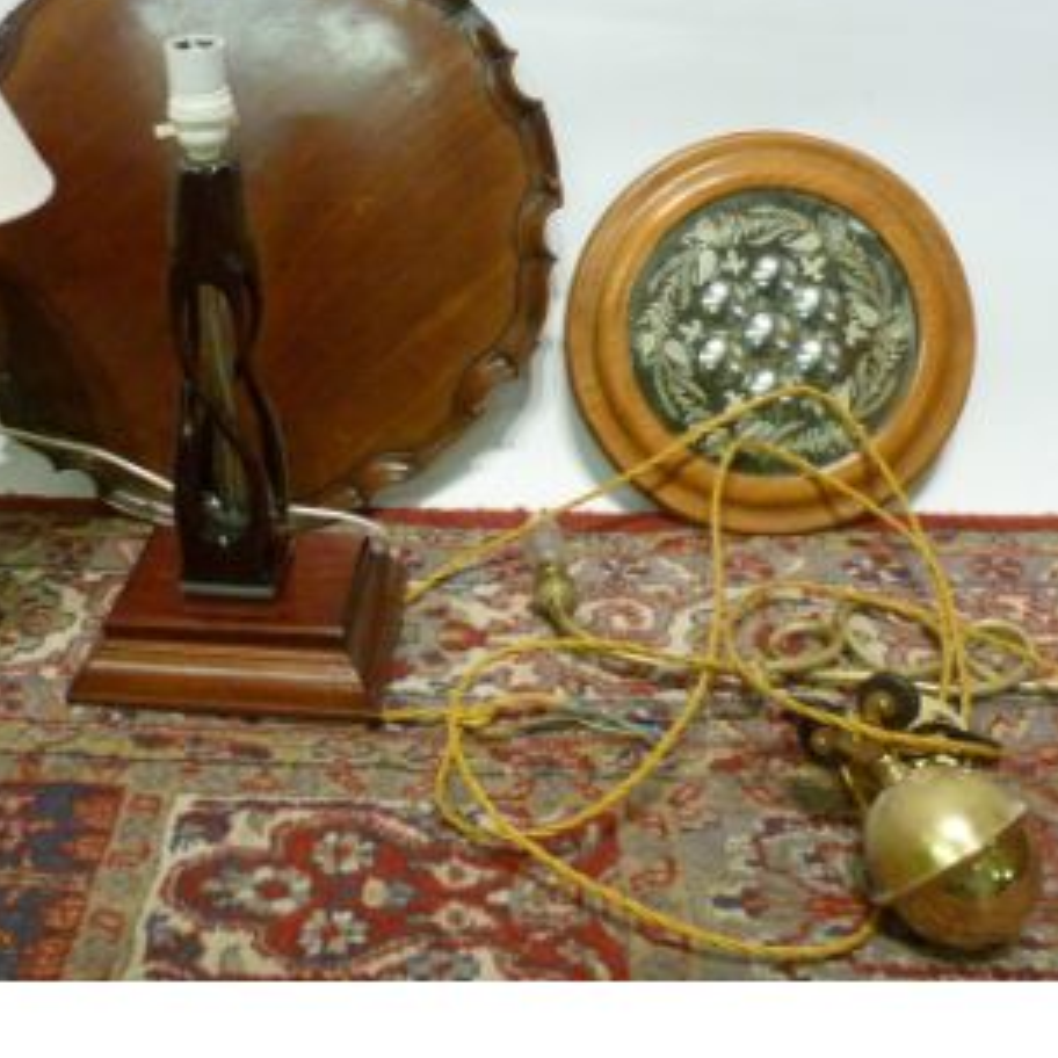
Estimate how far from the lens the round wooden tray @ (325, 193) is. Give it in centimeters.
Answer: The round wooden tray @ (325, 193) appears at a camera distance of 146.7 cm.
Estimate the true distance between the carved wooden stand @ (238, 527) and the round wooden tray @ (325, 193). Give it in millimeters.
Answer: Straight-line distance, the carved wooden stand @ (238, 527) to the round wooden tray @ (325, 193): 292 mm.
